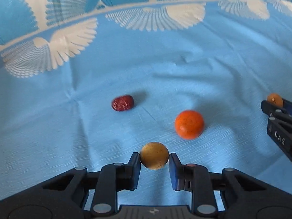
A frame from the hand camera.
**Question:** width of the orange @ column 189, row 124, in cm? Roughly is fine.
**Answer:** 4 centimeters, roughly.

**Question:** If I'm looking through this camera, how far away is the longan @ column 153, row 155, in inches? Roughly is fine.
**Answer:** Roughly 5 inches from the viewpoint.

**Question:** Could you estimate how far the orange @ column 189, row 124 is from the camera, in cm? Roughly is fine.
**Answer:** Maybe 21 centimeters.

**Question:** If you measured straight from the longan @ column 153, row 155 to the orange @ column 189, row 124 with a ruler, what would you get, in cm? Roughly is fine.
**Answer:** Best guess: 8 centimeters.

